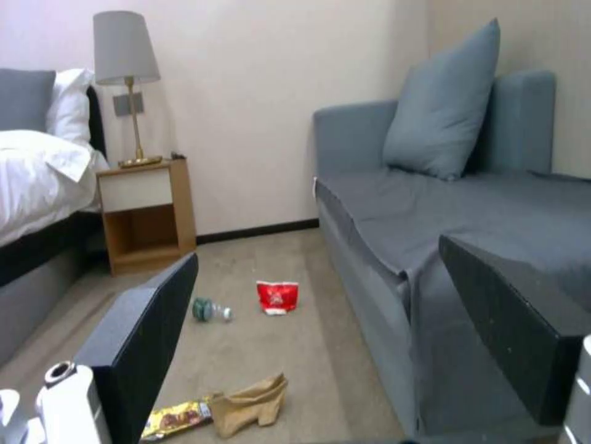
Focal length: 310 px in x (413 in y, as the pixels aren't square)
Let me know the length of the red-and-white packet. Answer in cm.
14.4
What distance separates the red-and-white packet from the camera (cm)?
115.4
